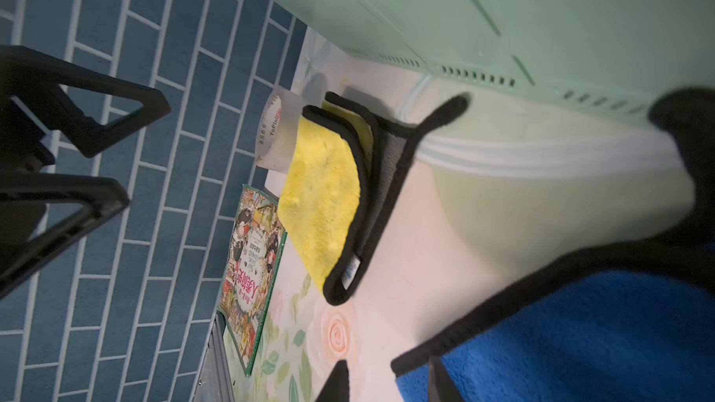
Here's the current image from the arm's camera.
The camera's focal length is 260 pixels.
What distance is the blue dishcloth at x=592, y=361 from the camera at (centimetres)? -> Approximately 9 cm.
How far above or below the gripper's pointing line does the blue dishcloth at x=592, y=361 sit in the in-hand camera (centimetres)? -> A correction of 1 cm up.
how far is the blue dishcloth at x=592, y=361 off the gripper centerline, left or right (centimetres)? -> For the blue dishcloth at x=592, y=361: 7 cm to the right.
